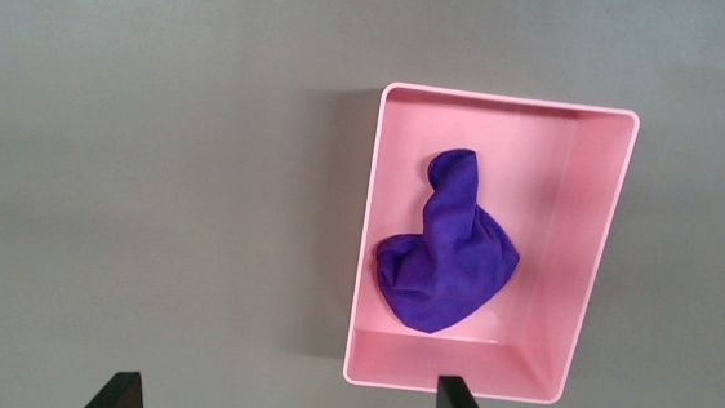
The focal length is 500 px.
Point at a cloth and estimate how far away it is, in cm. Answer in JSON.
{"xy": [448, 267], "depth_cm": 56.9}
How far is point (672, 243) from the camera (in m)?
0.600
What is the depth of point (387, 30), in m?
0.537
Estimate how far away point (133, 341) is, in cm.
65.1
